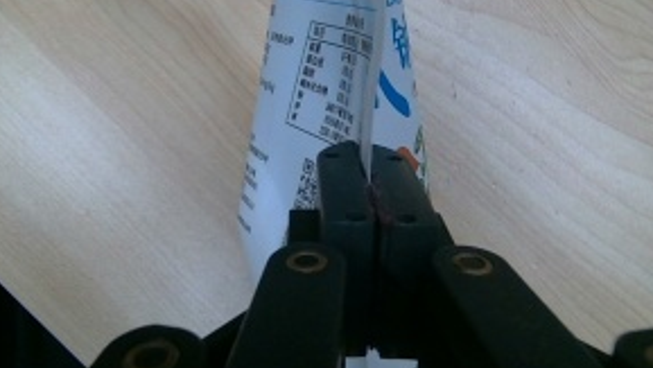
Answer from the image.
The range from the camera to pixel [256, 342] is six centimetres.
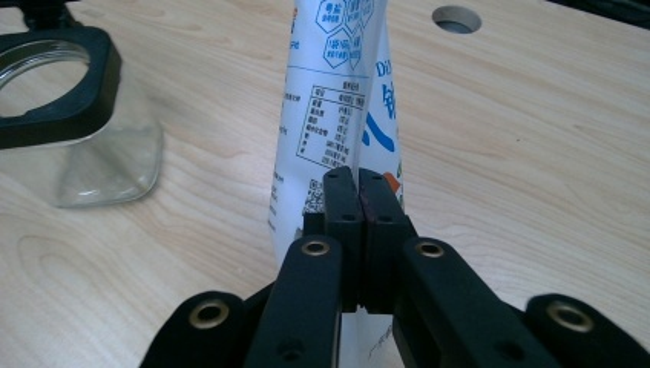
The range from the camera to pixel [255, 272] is twenty centimetres.
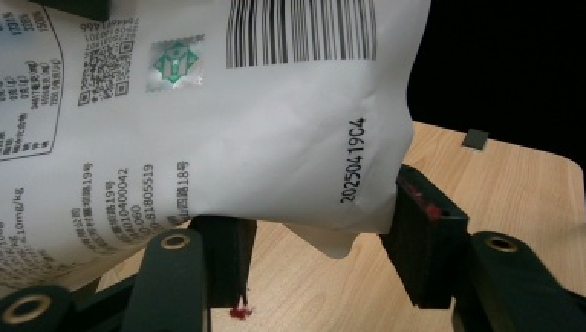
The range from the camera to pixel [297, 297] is twenty centimetres.
